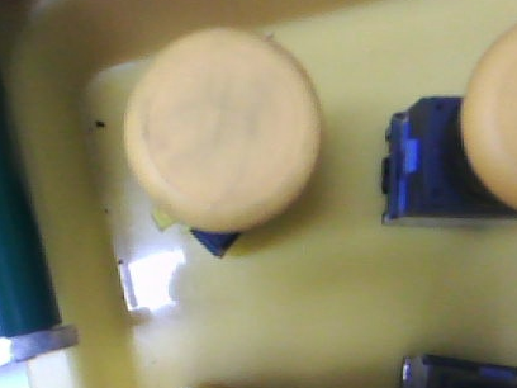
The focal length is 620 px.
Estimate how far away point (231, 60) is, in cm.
11.8
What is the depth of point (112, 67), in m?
0.196
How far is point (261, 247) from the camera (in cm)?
19.4
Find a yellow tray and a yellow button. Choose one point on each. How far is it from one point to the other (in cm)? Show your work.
Yellow tray: pixel (308, 315), depth ~ 19.4 cm
Yellow button: pixel (221, 121), depth ~ 11.8 cm
Gap in the image plane ~ 5.1 cm
Depth gap = 19.4 - 11.8 = 7.6 cm
Total distance = sqrt(gap in the image plane**2 + depth gap**2) = sqrt(5.1**2 + 7.6**2) = 9.2 cm
